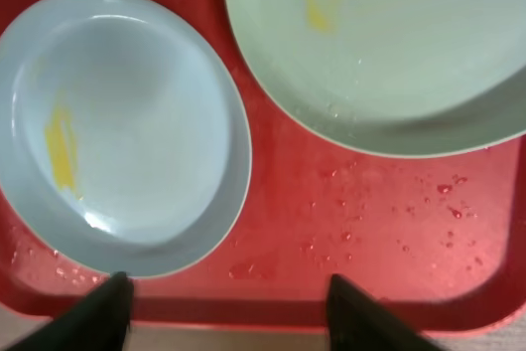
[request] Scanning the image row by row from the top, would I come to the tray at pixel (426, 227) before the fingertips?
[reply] Yes.
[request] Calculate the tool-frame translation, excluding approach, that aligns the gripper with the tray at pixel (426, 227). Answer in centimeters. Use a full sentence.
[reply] To center the tray at pixel (426, 227) on the tool axis, the gripper moves 12.6 cm right and 4.6 cm down.
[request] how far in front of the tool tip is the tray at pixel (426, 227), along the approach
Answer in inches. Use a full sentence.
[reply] Along the gripper's pointing direction, the tray at pixel (426, 227) lies ahead of the fingertips by 3.9 in.
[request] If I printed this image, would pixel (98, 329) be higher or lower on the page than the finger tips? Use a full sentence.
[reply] Pixel (98, 329) is lower in the image.
